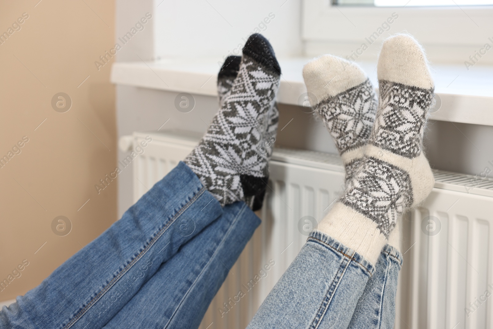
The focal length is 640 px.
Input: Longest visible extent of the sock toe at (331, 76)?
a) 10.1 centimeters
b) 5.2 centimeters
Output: a)
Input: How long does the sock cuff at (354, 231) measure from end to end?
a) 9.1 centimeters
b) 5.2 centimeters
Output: a)
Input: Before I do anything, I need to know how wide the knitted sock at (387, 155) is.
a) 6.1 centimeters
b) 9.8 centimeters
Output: b)
